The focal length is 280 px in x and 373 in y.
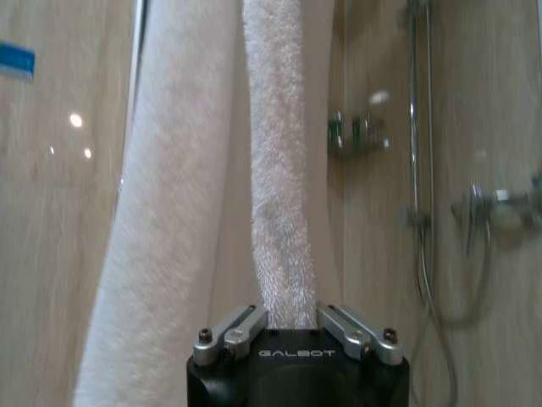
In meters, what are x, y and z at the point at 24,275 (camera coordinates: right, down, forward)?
(-0.614, 0.124, 0.676)

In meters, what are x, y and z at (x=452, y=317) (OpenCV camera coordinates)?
(0.486, 0.222, 0.740)

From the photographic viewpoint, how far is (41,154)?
2.340 feet

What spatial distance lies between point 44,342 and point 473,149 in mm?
1161

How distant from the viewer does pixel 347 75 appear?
1198 mm

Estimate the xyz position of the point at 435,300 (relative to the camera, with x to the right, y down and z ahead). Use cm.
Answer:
(46.6, 19.9, 78.4)

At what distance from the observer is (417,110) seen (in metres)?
0.855

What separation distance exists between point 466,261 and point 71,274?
1.037 m

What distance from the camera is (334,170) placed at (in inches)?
44.64

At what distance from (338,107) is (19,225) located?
1.094m

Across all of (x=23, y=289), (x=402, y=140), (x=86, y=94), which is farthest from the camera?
(x=402, y=140)

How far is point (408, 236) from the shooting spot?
0.877 m

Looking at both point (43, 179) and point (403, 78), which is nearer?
point (43, 179)

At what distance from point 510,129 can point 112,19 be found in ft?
3.592

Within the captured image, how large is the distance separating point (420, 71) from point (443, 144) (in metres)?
0.193

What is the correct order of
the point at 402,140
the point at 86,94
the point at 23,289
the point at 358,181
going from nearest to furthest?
1. the point at 23,289
2. the point at 86,94
3. the point at 402,140
4. the point at 358,181

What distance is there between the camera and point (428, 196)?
816mm

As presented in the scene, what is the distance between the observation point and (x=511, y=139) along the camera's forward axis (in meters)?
0.651

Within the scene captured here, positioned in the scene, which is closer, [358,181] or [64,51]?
[64,51]

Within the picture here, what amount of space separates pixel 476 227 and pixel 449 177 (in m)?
0.129

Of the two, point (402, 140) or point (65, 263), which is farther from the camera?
point (402, 140)

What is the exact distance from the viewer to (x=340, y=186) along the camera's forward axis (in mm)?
1153

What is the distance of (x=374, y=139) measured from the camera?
1029mm
